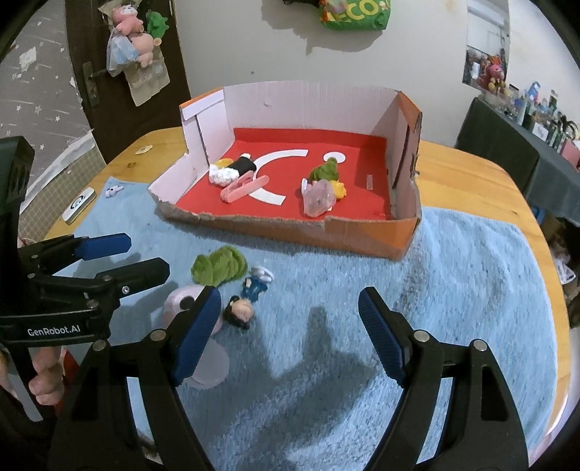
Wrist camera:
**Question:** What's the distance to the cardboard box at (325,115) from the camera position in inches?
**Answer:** 11.9 inches

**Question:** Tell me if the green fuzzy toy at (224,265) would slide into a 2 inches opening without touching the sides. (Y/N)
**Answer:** Y

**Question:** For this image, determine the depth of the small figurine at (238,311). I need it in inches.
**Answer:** 6.0 inches

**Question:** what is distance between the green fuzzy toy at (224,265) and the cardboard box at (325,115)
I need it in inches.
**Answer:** 10.4 inches

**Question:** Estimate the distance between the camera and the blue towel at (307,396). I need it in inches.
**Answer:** 4.7 inches

